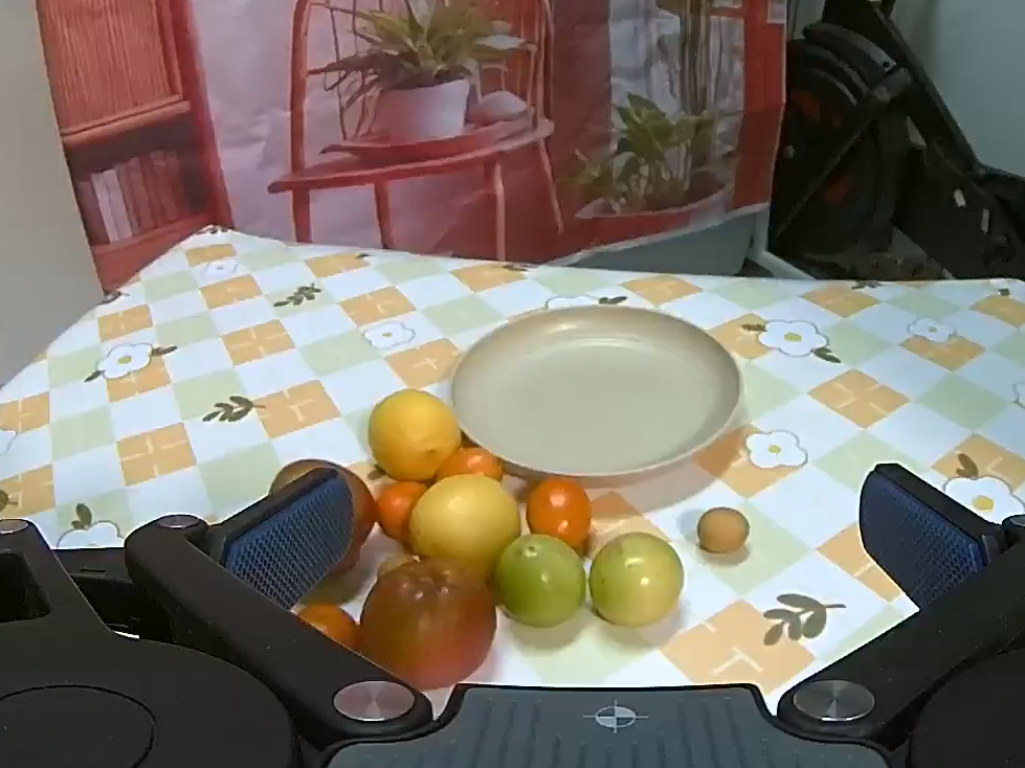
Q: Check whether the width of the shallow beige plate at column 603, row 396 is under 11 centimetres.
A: Nope.
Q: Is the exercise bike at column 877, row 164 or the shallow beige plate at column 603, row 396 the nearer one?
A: shallow beige plate
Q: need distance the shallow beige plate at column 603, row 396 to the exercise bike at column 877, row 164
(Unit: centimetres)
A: 108.1
